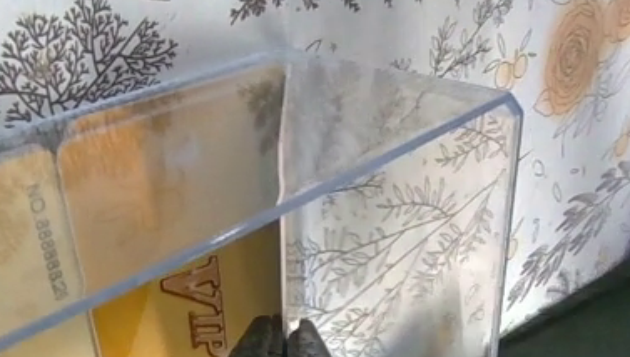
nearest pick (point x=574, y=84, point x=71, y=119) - point x=71, y=119
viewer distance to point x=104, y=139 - 0.14 m
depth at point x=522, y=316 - 0.32 m
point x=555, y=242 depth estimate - 0.32 m
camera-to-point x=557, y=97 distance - 0.28 m
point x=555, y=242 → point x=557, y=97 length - 0.07 m
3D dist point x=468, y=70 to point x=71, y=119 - 0.13 m
